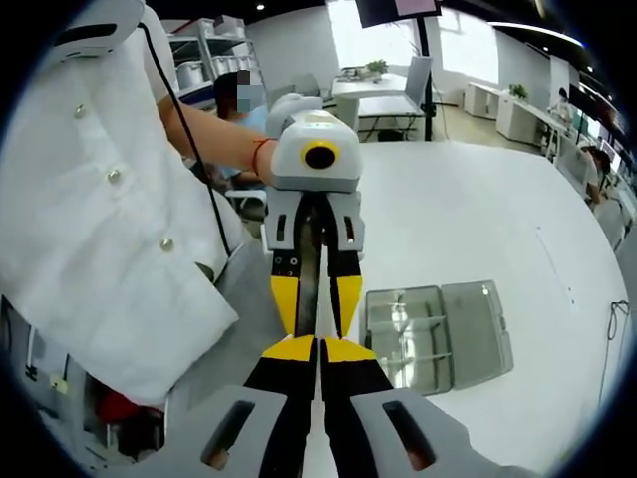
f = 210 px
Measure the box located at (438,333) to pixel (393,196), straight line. About 0.35 meters.
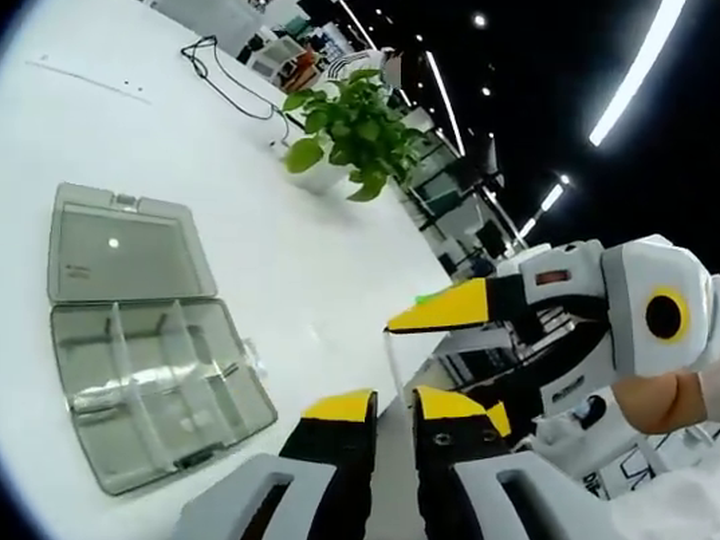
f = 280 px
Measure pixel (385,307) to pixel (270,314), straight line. About 0.35 meters.
